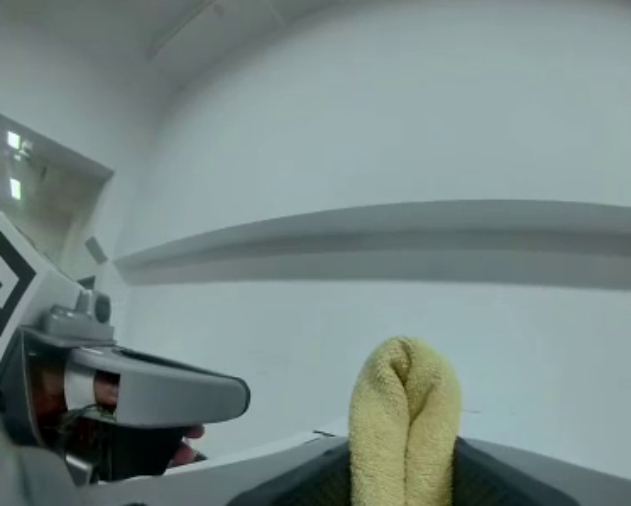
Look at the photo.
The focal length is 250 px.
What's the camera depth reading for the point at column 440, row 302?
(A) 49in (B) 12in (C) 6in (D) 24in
D
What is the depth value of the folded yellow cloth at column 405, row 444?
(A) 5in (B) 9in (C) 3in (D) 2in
C
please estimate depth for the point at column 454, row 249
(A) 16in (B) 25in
B
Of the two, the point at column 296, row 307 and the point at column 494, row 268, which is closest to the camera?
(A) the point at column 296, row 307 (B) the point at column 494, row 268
B
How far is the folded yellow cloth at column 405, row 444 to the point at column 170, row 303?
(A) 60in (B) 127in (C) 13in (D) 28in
A
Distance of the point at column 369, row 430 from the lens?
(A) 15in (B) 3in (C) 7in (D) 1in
B
